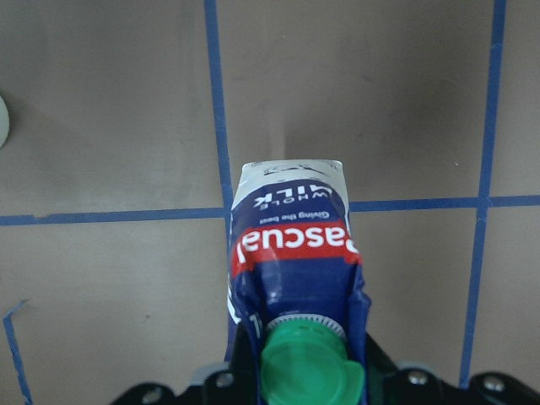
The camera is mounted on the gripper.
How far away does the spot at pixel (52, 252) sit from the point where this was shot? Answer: Approximately 38.9 cm.
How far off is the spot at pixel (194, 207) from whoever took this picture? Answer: Approximately 37.2 cm.
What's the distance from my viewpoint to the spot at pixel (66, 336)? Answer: Approximately 41.6 cm.
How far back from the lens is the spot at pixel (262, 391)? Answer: Approximately 12.9 cm.
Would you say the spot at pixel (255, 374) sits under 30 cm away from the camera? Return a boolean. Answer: True
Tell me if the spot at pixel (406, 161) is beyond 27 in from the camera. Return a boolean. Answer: False
